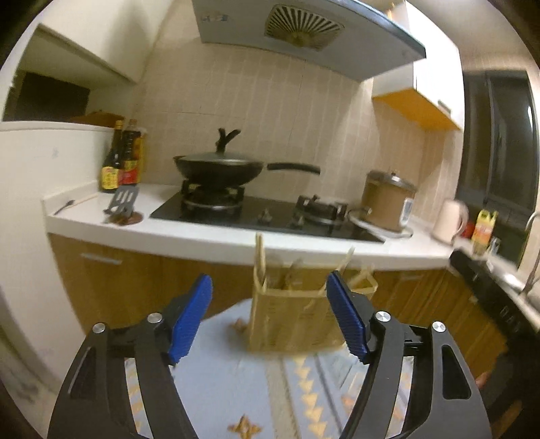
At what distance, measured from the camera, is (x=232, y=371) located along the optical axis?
0.832 ft

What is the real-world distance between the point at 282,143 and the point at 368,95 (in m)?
0.61

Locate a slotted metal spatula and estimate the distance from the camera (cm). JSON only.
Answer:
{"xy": [123, 203], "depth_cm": 39.0}

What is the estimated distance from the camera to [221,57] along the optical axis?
2.434 ft

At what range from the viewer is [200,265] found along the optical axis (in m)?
0.45

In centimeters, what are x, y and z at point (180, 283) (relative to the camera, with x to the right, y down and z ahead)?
(-21.5, 14.4, 45.7)

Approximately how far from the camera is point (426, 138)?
3.435 ft

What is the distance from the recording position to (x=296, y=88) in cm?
85.7

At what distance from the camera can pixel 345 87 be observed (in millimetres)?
886

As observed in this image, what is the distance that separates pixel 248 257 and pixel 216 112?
73.5 centimetres

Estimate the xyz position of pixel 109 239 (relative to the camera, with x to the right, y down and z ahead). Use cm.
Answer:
(-36.6, 3.6, 37.2)

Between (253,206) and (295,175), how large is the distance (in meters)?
0.37

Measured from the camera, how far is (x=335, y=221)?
0.73m

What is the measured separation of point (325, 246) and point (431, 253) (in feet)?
1.63

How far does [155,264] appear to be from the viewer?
1.398 ft

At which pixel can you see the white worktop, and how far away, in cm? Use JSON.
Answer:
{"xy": [203, 236], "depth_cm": 42.9}

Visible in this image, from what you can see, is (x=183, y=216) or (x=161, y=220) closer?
(x=161, y=220)

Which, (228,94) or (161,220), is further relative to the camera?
(228,94)

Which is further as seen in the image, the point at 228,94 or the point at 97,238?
the point at 228,94
